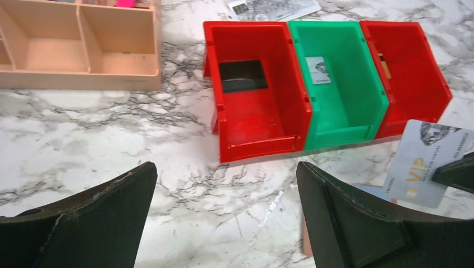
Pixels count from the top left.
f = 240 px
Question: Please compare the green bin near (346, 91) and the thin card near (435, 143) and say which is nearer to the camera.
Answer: the thin card

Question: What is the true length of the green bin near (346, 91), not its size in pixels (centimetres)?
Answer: roughly 18.4 cm

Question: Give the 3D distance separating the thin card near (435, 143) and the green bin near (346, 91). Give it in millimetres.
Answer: roughly 193 mm

